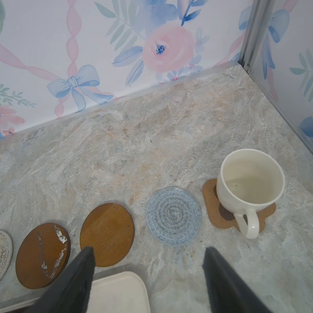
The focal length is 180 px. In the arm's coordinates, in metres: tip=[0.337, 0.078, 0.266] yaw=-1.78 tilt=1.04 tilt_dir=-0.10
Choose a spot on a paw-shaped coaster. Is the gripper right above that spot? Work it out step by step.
Paw-shaped coaster: at (211, 200)
Going straight down, the gripper lands at: (173, 268)
Gap right in the image: about 0.081 m
Gap up in the image: about 0.105 m
Image right, in the arm's axes = (cos(yaw), sin(yaw)) = (cos(-1.78), sin(-1.78)) = (-0.208, -0.978)
Image up, in the arm's axes = (-sin(yaw), cos(yaw)) = (0.978, -0.208)
Move = gap right * image right + gap up * image up = 0.081 * (-0.208, -0.978) + 0.105 * (0.978, -0.208) = (0.086, -0.101) m
Goal = tip + move = (0.337, 0.078) + (0.086, -0.101) = (0.423, -0.023) m
Length of the move = sqrt(0.086^2 + (-0.101)^2) = 0.133 m
Lined up (within 0.02 m)? 0.133 >= 0.02, so no
